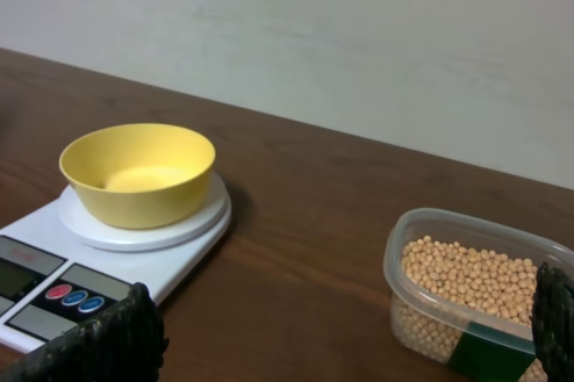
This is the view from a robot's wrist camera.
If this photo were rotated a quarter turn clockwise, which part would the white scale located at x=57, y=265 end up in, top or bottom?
top

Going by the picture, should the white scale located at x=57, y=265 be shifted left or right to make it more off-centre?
left

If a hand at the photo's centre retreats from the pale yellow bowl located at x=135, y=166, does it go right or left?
right

